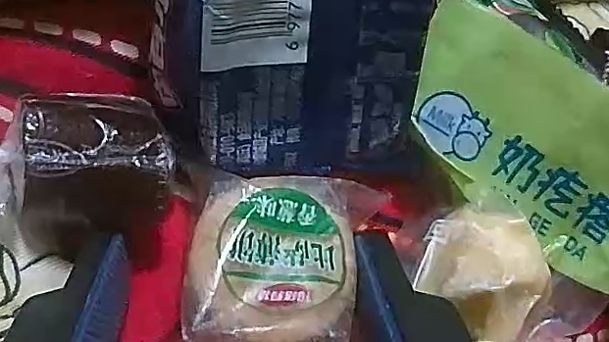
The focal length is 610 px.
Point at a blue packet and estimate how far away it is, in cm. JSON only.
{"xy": [297, 44], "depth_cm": 11.8}
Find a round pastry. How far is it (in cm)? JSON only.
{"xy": [273, 279], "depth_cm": 10.2}
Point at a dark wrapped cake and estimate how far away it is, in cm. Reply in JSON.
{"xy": [91, 162], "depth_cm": 10.1}
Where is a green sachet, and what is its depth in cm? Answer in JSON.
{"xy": [552, 152], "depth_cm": 13.7}
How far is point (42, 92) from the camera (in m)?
0.129
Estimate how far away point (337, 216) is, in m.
0.115
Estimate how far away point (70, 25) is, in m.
0.136
